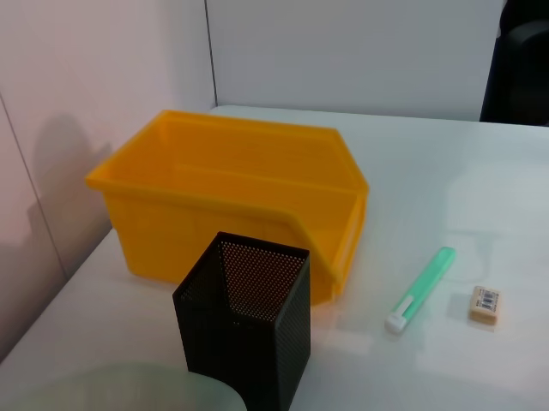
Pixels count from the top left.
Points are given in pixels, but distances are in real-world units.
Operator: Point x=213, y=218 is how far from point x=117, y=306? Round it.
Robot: About 0.14 m.
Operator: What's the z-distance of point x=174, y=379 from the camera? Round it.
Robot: About 0.34 m.
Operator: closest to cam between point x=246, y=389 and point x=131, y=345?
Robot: Point x=246, y=389.
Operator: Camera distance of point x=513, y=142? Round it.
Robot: About 0.69 m.
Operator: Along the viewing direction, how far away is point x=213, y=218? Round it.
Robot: About 0.42 m.
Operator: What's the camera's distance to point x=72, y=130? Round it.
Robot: About 0.52 m.
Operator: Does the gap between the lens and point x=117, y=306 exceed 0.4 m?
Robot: Yes.
